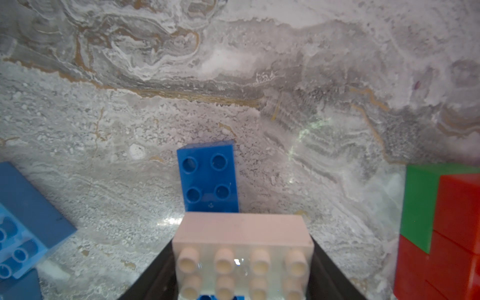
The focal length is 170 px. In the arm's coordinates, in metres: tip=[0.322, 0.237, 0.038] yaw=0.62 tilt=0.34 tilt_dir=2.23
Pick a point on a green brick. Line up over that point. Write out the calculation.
Green brick: at (424, 175)
Spot straight below the gripper: (241, 243)
Error right in the image ≈ 0.113 m
Error up in the image ≈ 0.034 m
Image right, in the arm's axes = (cos(yaw), sin(yaw)) = (cos(0.62), sin(0.62)) = (0.814, 0.581)
Image up, in the arm's axes = (-sin(yaw), cos(yaw)) = (-0.581, 0.814)
Move = error right × image right + error up × image up = 0.113 × (0.814, 0.581) + 0.034 × (-0.581, 0.814) = (0.072, 0.093) m
Target = tip + move = (0.322, 0.237) + (0.072, 0.093) = (0.394, 0.330) m
Distance to move = √(0.072² + 0.093²) = 0.118 m
Lined up before moving (within 0.02 m)? 0.118 ≥ 0.02, so no
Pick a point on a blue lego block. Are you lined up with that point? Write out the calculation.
Blue lego block: at (205, 159)
Spot straight below the gripper: (241, 243)
Error right in the image ≈ -0.021 m
Error up in the image ≈ 0.043 m
Image right, in the arm's axes = (cos(yaw), sin(yaw)) = (cos(0.62), sin(0.62)) = (0.814, 0.581)
Image up, in the arm's axes = (-sin(yaw), cos(yaw)) = (-0.581, 0.814)
Move = error right × image right + error up × image up = -0.021 × (0.814, 0.581) + 0.043 × (-0.581, 0.814) = (-0.042, 0.023) m
Target = tip + move = (0.322, 0.237) + (-0.042, 0.023) = (0.280, 0.260) m
Distance to move = √((-0.042)² + 0.023²) = 0.048 m
Lined up (within 0.02 m)? 0.048 ≥ 0.02, so no
